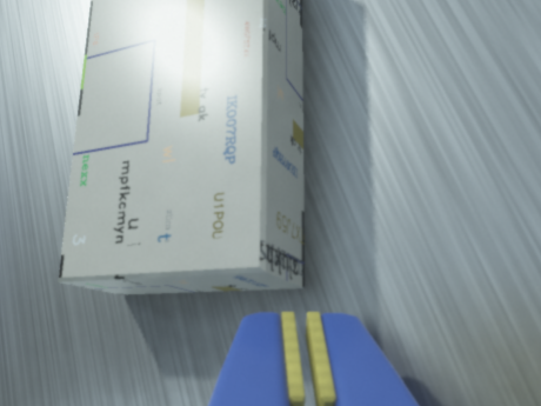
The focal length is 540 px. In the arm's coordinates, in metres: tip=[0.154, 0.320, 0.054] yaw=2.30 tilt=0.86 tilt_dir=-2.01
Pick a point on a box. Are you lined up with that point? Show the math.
Box: at (191, 119)
Going straight down, the gripper lands at: (322, 328)
Offset right in the image ~ -0.019 m
Offset up in the image ~ 0.039 m
Image right, in the arm's axes = (cos(yaw), sin(yaw)) = (cos(2.30), sin(2.30)) = (-0.666, 0.746)
Image up, in the arm's axes = (-sin(yaw), cos(yaw)) = (-0.746, -0.666)
Move = offset right * image right + offset up * image up = -0.019 * (-0.666, 0.746) + 0.039 * (-0.746, -0.666) = (-0.016, -0.040) m
Target = tip + move = (0.154, 0.320) + (-0.016, -0.040) = (0.138, 0.280) m
Length of the move = sqrt((-0.016)**2 + (-0.040)**2) = 0.043 m
Lined up (within 0.02 m)? 0.043 >= 0.02, so no
